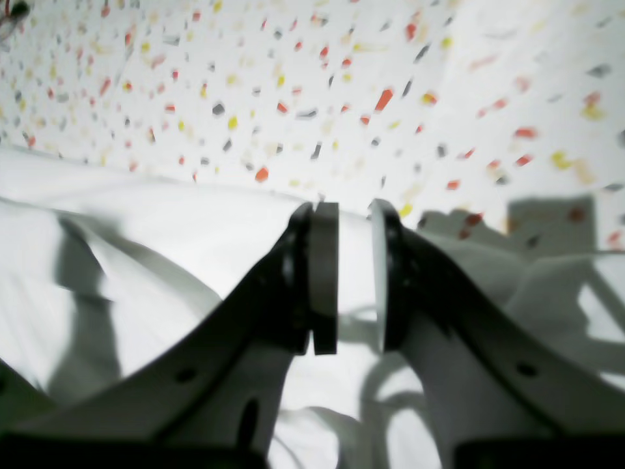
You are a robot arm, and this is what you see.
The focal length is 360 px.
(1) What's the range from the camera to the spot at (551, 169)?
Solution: From the lens, the spot at (551, 169) is about 20.8cm away.
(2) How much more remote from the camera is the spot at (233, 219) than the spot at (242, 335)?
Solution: Relative to the camera, the spot at (233, 219) is deeper than the spot at (242, 335) by 22.0cm.
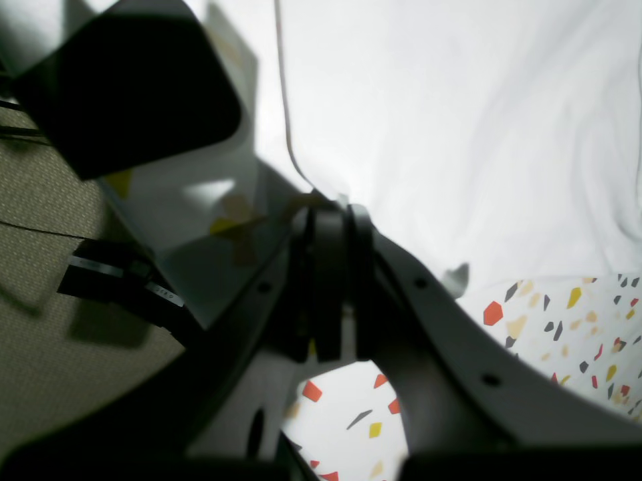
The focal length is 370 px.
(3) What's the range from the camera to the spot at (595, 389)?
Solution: From the lens, the spot at (595, 389) is about 28.8cm away.
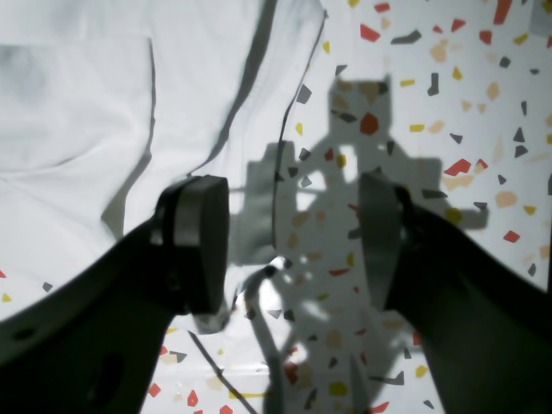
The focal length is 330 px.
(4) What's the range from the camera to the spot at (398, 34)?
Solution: From the lens, the spot at (398, 34) is about 21.1cm away.
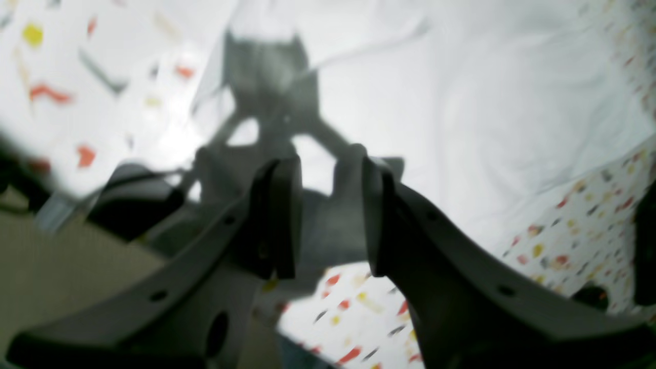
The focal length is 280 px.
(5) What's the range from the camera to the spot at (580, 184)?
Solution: From the lens, the spot at (580, 184) is about 26.2cm away.
